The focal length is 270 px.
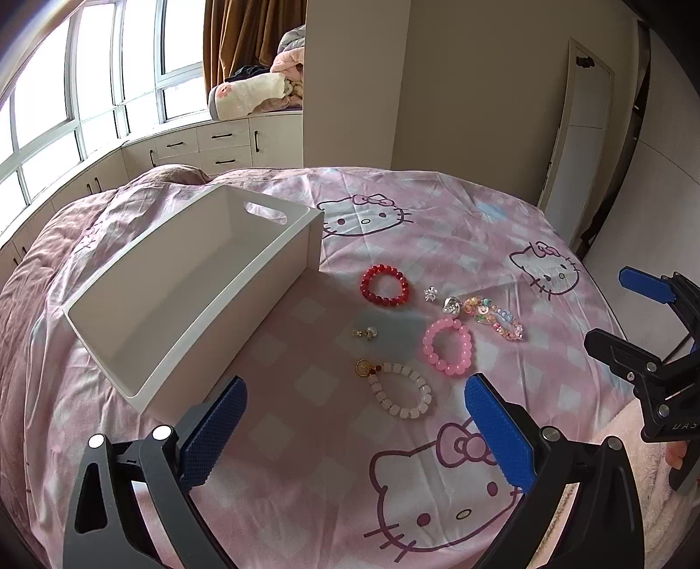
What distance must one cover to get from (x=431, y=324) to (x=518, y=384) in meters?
0.133

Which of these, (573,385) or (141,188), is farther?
(141,188)

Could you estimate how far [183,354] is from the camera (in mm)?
169

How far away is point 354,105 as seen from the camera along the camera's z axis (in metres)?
0.852

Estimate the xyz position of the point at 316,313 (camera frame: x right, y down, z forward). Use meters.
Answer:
(-0.044, 0.013, 0.327)

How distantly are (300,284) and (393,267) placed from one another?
13.4 cm

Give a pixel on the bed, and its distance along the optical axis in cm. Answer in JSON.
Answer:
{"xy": [438, 206], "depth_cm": 48.6}

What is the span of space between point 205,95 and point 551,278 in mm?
2311

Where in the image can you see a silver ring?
(452,305)

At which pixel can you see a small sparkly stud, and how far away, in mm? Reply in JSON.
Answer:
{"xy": [431, 293], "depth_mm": 353}

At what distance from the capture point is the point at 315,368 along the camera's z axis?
0.277m

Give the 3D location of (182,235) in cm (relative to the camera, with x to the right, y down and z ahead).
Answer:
(-23.3, -9.1, 30.5)

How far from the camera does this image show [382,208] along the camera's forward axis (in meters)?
0.472

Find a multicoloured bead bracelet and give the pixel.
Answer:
(495,317)

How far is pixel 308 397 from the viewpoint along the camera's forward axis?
254 millimetres

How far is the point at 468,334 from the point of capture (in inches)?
12.30

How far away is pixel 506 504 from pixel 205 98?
2.604 meters

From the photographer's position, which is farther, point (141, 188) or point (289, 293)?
point (141, 188)

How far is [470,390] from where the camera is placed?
10.5 centimetres

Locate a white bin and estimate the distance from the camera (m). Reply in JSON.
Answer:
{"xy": [193, 289], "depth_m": 0.330}

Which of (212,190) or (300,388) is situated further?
(212,190)

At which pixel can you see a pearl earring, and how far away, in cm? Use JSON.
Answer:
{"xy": [366, 334], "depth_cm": 31.1}

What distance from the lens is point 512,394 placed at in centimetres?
25.4
